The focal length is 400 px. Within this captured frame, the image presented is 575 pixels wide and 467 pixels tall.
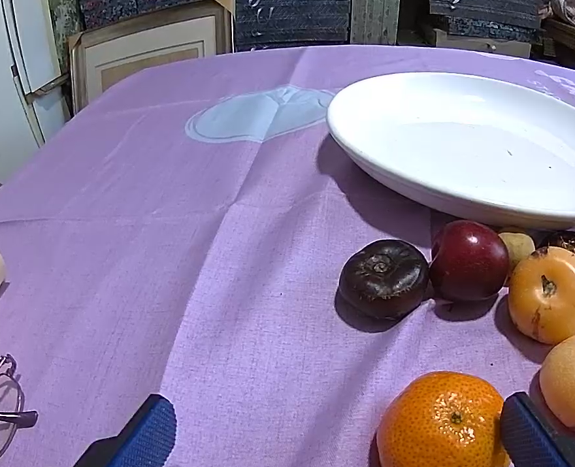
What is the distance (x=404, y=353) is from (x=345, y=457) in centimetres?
5.4

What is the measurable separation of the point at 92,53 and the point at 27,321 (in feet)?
4.551

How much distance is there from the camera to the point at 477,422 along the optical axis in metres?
0.101

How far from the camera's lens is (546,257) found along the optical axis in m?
0.154

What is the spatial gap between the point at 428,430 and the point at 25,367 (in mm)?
211

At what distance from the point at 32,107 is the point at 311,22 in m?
1.026

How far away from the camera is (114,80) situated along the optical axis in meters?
1.298

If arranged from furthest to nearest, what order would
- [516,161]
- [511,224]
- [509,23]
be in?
1. [509,23]
2. [516,161]
3. [511,224]

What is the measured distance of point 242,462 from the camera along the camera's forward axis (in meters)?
0.136

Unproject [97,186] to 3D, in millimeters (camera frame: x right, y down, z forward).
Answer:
(-172, -46, 335)

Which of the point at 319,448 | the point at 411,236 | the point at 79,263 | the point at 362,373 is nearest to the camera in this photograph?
the point at 319,448

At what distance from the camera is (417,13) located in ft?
4.334

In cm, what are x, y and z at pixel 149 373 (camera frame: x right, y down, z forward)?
(-6.7, 6.4, 17.6)

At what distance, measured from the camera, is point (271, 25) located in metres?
1.264

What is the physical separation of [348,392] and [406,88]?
312mm

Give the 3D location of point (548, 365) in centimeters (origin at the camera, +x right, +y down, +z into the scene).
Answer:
(10.6, 5.2, 13.2)

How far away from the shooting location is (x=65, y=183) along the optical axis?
0.352 m

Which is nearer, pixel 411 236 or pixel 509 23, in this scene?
pixel 411 236

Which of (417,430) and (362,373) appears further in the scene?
(362,373)

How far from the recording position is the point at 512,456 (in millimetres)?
86

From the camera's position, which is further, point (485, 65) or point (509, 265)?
point (485, 65)

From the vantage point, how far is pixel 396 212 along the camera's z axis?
24.9 centimetres

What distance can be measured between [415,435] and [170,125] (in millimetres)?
403
